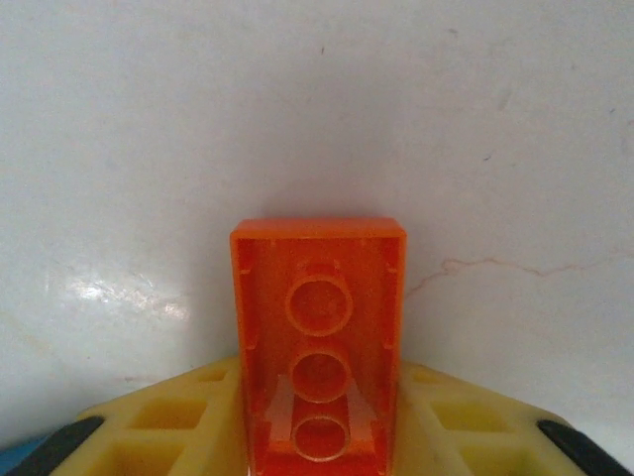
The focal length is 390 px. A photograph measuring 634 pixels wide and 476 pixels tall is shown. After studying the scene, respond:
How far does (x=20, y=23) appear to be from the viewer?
0.235 feet

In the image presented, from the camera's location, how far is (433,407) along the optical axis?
6.9 cm

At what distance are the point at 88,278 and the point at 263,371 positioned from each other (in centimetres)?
4.4

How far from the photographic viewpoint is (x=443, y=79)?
0.074 m

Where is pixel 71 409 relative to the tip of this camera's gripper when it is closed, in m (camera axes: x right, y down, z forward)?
(-0.063, 0.010, 0.004)

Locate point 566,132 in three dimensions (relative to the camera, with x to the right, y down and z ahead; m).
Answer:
(0.050, -0.021, 0.076)

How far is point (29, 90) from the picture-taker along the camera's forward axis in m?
0.075

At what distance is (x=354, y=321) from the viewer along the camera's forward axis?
0.258 ft

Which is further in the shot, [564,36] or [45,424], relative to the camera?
[45,424]

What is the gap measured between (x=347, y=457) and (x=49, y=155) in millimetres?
90

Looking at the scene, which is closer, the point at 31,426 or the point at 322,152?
the point at 322,152

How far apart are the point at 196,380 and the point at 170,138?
4.9 cm

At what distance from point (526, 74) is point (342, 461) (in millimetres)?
88

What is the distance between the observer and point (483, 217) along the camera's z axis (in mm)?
82

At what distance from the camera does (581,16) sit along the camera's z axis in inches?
2.77

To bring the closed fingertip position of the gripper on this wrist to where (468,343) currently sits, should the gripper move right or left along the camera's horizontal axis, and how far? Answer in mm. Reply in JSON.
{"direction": "right", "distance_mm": 34}

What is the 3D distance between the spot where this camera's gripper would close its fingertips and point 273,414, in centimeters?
1.5

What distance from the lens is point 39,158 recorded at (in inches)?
3.11

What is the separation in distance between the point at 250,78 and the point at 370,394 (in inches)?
2.71

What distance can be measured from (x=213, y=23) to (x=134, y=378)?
8.2cm

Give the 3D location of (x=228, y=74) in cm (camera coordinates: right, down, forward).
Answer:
(-1.7, -3.1, 7.4)

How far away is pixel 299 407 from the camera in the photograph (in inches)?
3.16

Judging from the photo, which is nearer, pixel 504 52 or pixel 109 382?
pixel 504 52

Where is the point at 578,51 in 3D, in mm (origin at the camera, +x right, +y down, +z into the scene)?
(49, -35, 72)
